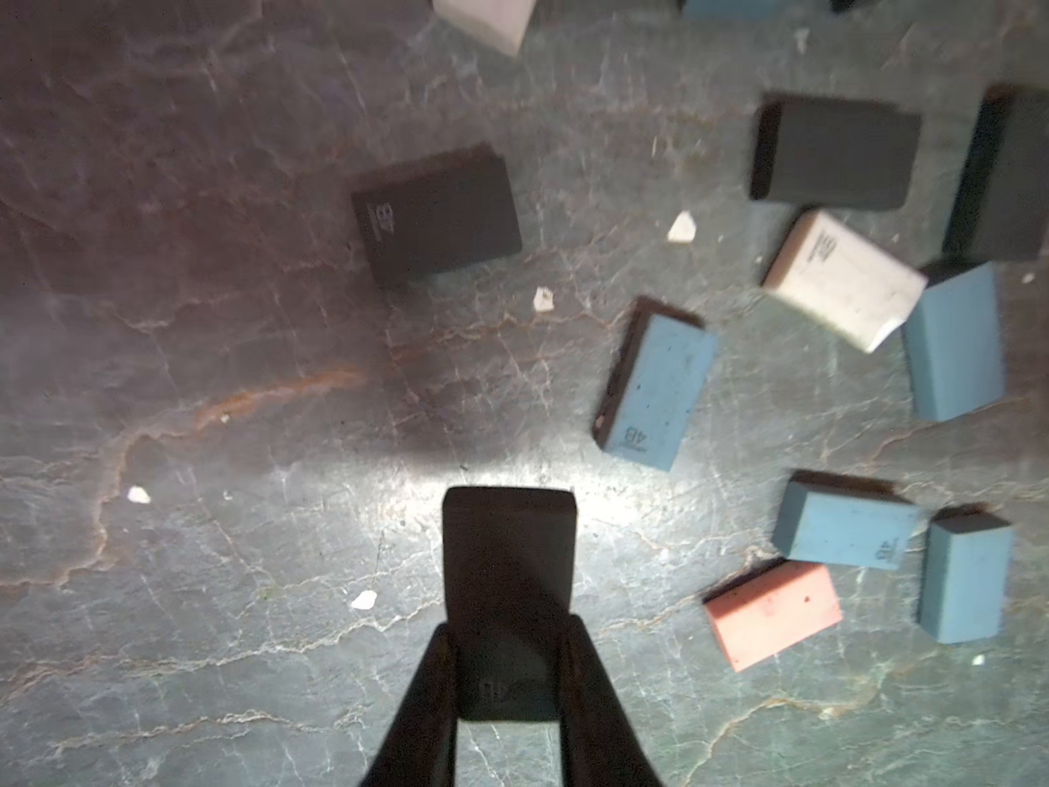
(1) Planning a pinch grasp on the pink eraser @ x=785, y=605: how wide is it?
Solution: 2.7 centimeters
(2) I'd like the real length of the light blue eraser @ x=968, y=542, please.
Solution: 4.8 centimeters
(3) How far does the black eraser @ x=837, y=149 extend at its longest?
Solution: 4.6 centimeters
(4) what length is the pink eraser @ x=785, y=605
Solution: 4.5 centimeters
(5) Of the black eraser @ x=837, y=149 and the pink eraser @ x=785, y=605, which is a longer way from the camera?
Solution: the pink eraser
